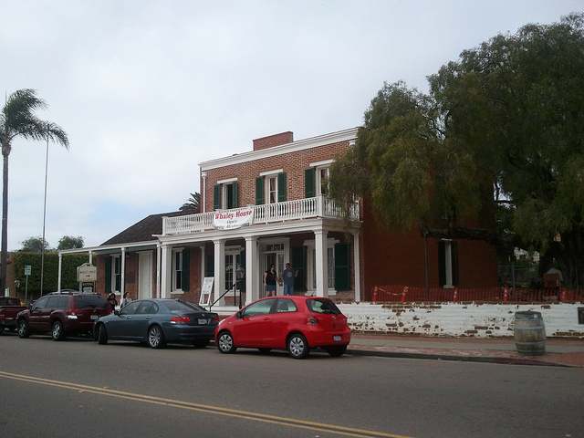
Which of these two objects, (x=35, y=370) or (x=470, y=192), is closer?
(x=35, y=370)

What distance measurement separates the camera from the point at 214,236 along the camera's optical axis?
27.9 m

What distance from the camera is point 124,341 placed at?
69.2 ft

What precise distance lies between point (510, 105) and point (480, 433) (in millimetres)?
16156

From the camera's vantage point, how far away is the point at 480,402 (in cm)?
897

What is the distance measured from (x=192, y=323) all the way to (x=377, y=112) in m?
9.82

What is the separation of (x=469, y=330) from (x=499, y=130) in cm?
671

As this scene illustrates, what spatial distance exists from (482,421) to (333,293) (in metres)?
18.7

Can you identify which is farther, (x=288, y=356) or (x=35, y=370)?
(x=288, y=356)

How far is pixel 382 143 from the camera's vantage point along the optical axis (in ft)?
69.6

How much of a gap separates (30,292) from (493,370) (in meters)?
41.1

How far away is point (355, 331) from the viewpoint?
72.0ft

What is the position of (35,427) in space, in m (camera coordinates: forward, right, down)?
(7.79, -3.08, 2.50)

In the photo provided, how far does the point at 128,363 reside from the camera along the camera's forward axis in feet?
46.2

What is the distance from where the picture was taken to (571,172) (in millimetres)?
18641

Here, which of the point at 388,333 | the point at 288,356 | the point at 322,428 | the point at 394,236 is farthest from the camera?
the point at 394,236

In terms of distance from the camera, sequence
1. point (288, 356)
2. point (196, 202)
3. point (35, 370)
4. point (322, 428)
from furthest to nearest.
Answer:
point (196, 202)
point (288, 356)
point (35, 370)
point (322, 428)

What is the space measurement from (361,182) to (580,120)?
7.24m

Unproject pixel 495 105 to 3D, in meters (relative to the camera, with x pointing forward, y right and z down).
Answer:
(21.34, 6.68, -3.74)

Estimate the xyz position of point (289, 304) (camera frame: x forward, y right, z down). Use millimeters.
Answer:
(15719, -55, 2067)

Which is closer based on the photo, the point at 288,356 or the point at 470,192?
the point at 288,356

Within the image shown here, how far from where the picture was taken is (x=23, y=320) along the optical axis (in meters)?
23.3

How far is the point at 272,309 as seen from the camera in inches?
628
